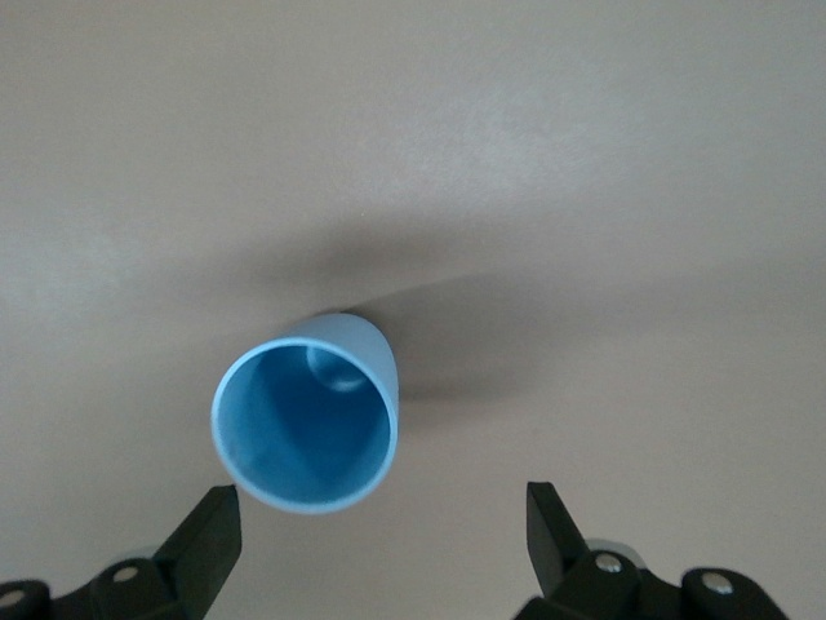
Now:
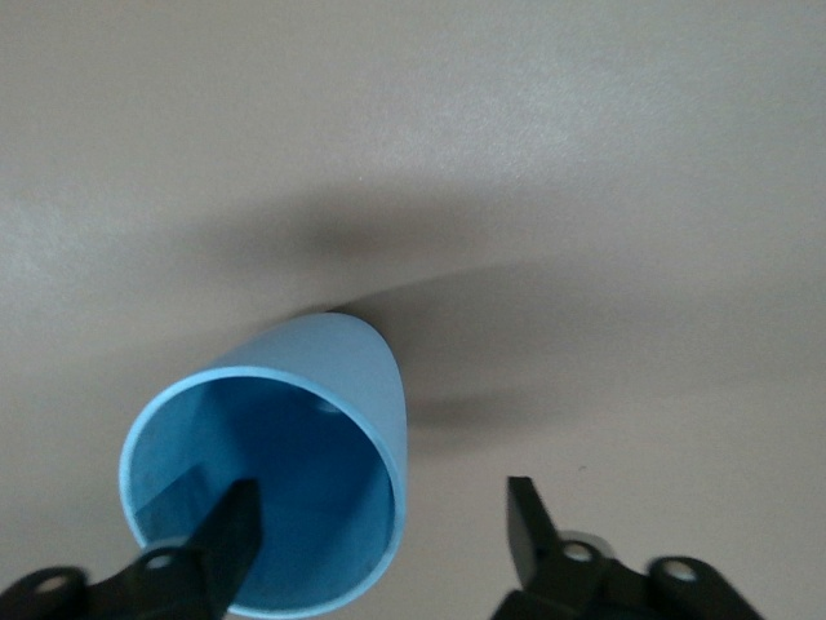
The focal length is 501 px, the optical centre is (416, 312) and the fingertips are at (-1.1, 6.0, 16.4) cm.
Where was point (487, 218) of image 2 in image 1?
[468, 238]
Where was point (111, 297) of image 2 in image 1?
[174, 305]
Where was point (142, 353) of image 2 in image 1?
[197, 348]
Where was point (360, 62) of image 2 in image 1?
[363, 131]
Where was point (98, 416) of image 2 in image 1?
[162, 399]
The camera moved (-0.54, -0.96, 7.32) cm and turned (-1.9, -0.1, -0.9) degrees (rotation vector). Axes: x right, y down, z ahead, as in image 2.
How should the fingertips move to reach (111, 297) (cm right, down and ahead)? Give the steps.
Match in image 1: (174, 305)
Lens distortion: small
Corrected for the turn = (174, 305) rotated by (1.9, 0.1, 0.9) degrees = (175, 285)
Parallax in x = 175 - 111 = 64 px
Pixels from centre = 175 - 416 = -241 px
Depth = (focal length * move right - pixels from centre * move ahead) / parallax = (501 * (-0.54) - (-241) * 7.32) / 64 = (-270.54 - (-1764.12)) / 64 = 1493.58 / 64 = 23.3 cm
Right of the camera = (x - centre x) * depth / focal length = (111 - 416) * 23.3 / 501 = -14.2 cm
Down from the camera = (y - centre y) * depth / focal length = (297 - 312) * 23.3 / 501 = -0.7 cm
Offset = (right, down, depth) - fingertips = (-14.2, -0.7, 23.3) - (-1.1, 6.0, 16.4) = (-13.1, -6.7, 6.9) cm
Would the fingertips close on that exact spot? no
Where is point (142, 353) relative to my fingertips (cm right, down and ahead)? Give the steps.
Match in image 1: (197, 348)
Lens distortion: small
Corrected for the turn = (197, 348) rotated by (1.9, 0.1, 0.9) degrees = (198, 328)
Parallax in x = 198 - 142 = 56 px
Pixels from centre = 198 - 416 = -218 px
Depth = (focal length * move right - pixels from centre * move ahead) / parallax = (501 * (-0.54) - (-218) * 7.32) / 56 = (-270.54 - (-1595.76)) / 56 = 1325.22 / 56 = 23.7 cm
Right of the camera = (x - centre x) * depth / focal length = (142 - 416) * 23.7 / 501 = -13.0 cm
Down from the camera = (y - centre y) * depth / focal length = (353 - 312) * 23.7 / 501 = 1.9 cm
Offset = (right, down, depth) - fingertips = (-13.0, 1.9, 23.7) - (-1.1, 6.0, 16.4) = (-11.9, -4.1, 7.3) cm
Would the fingertips close on that exact spot? no
